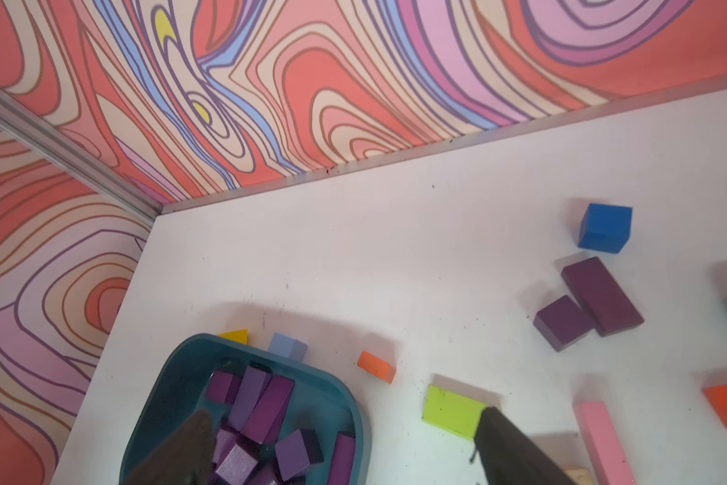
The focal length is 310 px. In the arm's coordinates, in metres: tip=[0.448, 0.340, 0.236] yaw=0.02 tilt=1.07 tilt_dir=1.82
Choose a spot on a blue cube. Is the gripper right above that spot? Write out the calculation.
Blue cube: at (604, 227)
Spot straight below the gripper: (441, 447)
Gap right in the picture ~ 0.169 m
Gap up in the picture ~ 0.157 m
Picture right, in the arm's axes = (cos(yaw), sin(yaw)) = (cos(0.02), sin(0.02)) = (1.000, 0.020)
Picture up, in the arm's axes = (-sin(yaw), cos(yaw)) = (-0.020, 1.000)
Move = gap right * picture right + gap up * picture up = 0.169 * (1.000, 0.020) + 0.157 * (-0.020, 1.000) = (0.166, 0.160) m
Goal = tip + move = (0.448, 0.340) + (0.166, 0.160) = (0.614, 0.500) m
Distance to move = sqrt(0.166**2 + 0.160**2) = 0.231 m
Lined up (within 0.02 m)? 0.231 >= 0.02, so no
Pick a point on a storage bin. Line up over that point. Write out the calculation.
Storage bin: at (362, 433)
Spot straight below the gripper: (441, 447)
Gap right in the picture ~ -0.052 m
Gap up in the picture ~ 0.008 m
Picture right, in the arm's axes = (cos(yaw), sin(yaw)) = (cos(0.02), sin(0.02)) = (1.000, 0.020)
Picture up, in the arm's axes = (-sin(yaw), cos(yaw)) = (-0.020, 1.000)
Move = gap right * picture right + gap up * picture up = -0.052 * (1.000, 0.020) + 0.008 * (-0.020, 1.000) = (-0.052, 0.007) m
Goal = tip + move = (0.448, 0.340) + (-0.052, 0.007) = (0.396, 0.347) m
Distance to move = sqrt((-0.052)**2 + 0.007**2) = 0.052 m
Lined up before moving (within 0.02 m)? 0.052 >= 0.02, so no
